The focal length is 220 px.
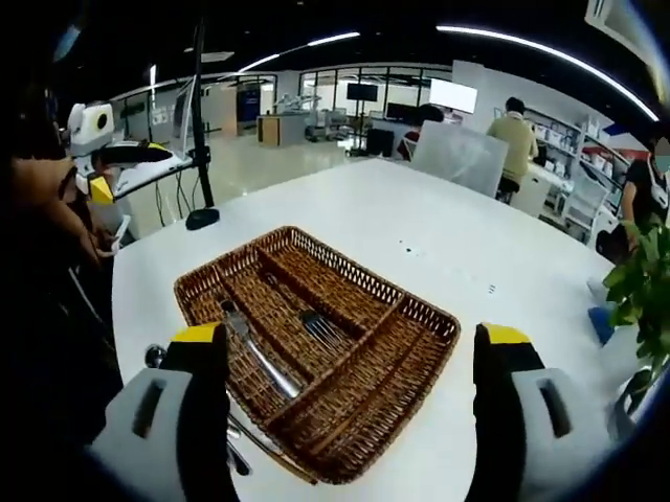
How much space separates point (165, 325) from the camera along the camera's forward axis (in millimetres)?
245

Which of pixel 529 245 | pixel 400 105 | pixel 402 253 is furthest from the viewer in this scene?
pixel 400 105

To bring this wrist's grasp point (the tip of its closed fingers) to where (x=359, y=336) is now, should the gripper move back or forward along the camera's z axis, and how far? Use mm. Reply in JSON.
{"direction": "forward", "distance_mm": 133}

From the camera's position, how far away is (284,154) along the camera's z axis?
4085 mm

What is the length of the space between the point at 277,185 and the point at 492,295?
2.247 ft

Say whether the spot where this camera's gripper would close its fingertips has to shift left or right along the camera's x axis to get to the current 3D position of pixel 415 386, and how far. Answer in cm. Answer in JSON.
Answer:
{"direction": "right", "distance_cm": 7.4}

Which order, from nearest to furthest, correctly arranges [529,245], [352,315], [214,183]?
[352,315] < [529,245] < [214,183]

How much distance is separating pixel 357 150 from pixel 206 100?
4390 mm

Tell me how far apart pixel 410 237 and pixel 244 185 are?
279.0 centimetres

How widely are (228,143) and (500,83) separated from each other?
6647 mm

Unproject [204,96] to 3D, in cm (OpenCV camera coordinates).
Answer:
(-379.9, -370.1, 420.4)

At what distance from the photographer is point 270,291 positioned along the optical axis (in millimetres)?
336

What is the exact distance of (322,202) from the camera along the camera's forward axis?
0.618 metres

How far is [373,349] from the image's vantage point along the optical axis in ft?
0.852

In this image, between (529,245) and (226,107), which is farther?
(226,107)

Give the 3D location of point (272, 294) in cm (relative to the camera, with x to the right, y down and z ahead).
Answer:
(-11.7, 9.7, 33.2)

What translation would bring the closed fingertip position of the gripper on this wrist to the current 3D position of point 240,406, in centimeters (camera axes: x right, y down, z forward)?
(-11.4, 11.4, 2.0)

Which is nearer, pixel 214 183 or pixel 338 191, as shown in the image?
pixel 338 191

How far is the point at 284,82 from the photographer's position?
5.184 m

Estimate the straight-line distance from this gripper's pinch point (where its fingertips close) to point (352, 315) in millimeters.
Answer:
195

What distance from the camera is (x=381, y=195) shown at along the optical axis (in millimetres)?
690

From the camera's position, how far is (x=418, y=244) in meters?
0.477

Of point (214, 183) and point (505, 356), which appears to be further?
point (214, 183)

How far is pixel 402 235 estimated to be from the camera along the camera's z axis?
1.642 ft

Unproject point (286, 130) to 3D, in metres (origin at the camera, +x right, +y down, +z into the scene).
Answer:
(-1.315, -2.302, 4.411)

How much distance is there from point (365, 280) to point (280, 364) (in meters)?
0.180

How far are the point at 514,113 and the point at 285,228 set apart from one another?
2271 millimetres
